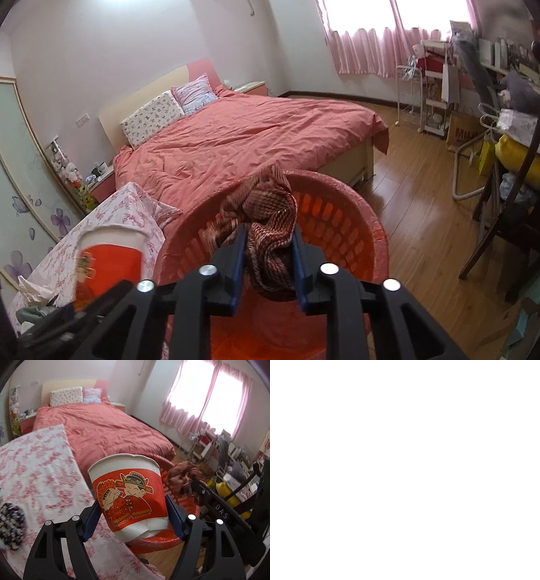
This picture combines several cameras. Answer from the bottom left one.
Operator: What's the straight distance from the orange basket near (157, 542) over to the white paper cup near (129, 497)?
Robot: 131 millimetres.
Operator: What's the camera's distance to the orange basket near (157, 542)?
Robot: 151 millimetres.
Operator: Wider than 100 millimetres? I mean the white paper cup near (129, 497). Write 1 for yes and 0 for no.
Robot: 0
